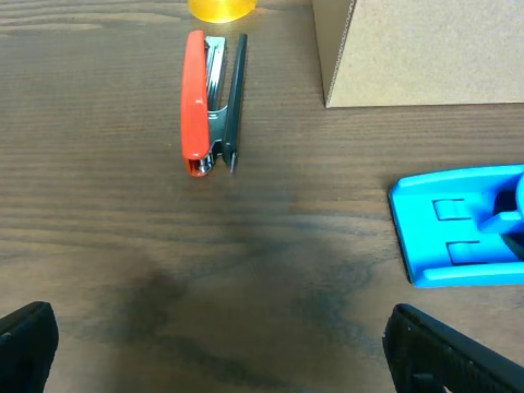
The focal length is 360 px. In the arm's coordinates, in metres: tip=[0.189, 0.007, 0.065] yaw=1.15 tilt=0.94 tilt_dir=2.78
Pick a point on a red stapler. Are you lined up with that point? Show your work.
Red stapler: pixel (209, 123)
Going straight down, the gripper lands at: (228, 346)
Gap right in the image ~ -0.009 m
Gap up in the image ~ 0.114 m
Image right, in the arm's axes = (cos(yaw), sin(yaw)) = (cos(1.15), sin(1.15)) = (0.408, 0.913)
Image up, in the arm's axes = (-sin(yaw), cos(yaw)) = (-0.913, 0.408)
Move = gap right * image right + gap up * image up = -0.009 * (0.408, 0.913) + 0.114 * (-0.913, 0.408) = (-0.108, 0.038) m
New position = tip + move = (0.189, 0.007) + (-0.108, 0.038) = (0.081, 0.045) m
Length of the move = sqrt((-0.108)**2 + 0.038**2) = 0.114 m
Lined up (within 0.02 m)? 0.114 >= 0.02, so no
